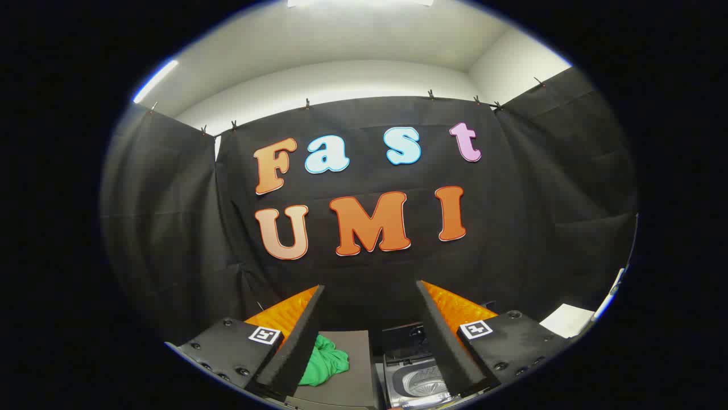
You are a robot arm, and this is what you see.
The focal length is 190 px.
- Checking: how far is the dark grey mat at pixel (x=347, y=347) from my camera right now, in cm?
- Close to 35.3 cm.
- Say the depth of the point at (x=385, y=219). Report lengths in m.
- Estimated at 0.918 m.
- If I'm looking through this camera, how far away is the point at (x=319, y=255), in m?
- Its depth is about 0.929 m.
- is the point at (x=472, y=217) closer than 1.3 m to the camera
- yes
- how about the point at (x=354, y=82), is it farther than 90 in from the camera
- no
